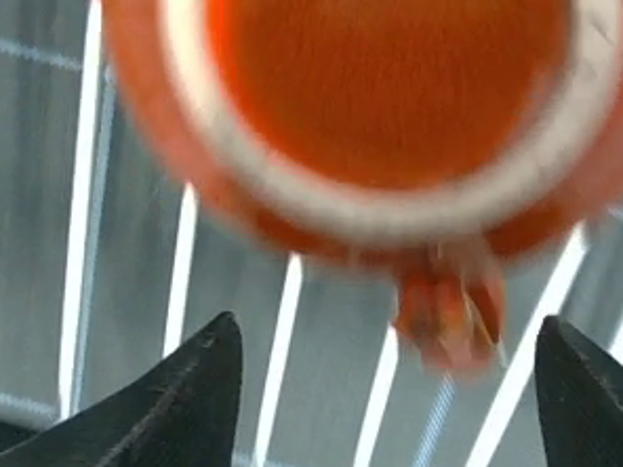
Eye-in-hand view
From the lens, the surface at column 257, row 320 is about 23.2 cm away.
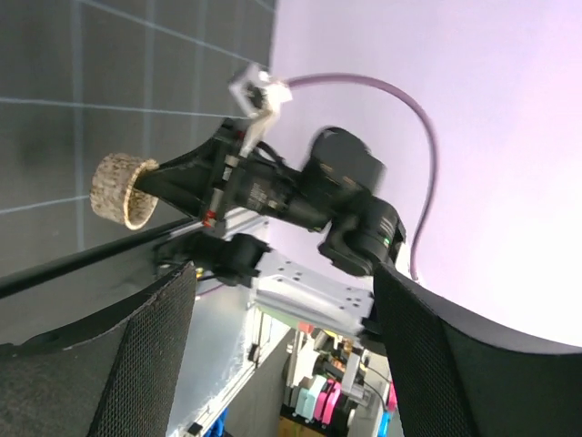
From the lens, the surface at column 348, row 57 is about 76.0 cm away.
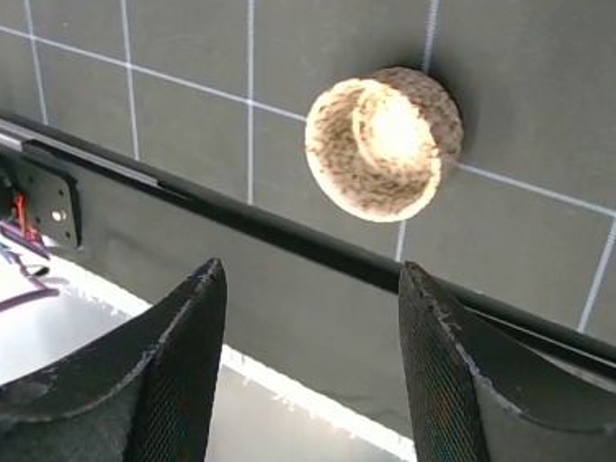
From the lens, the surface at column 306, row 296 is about 42.4 cm away.
